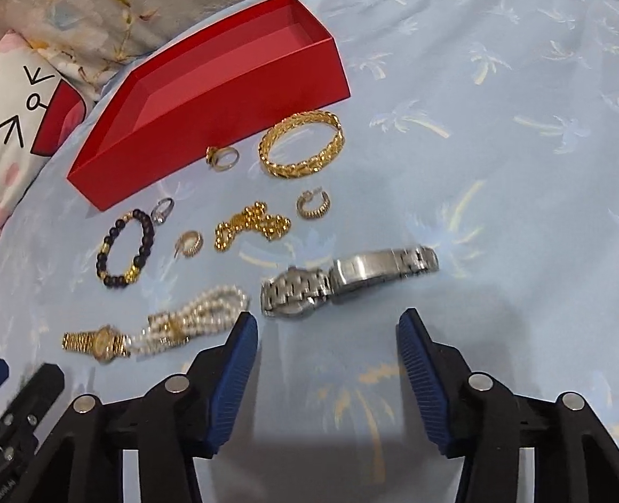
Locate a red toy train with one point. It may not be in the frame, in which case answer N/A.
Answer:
N/A
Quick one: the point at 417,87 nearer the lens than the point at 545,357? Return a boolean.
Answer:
False
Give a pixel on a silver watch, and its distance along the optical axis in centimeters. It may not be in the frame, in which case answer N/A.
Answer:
348,280, 13.0cm
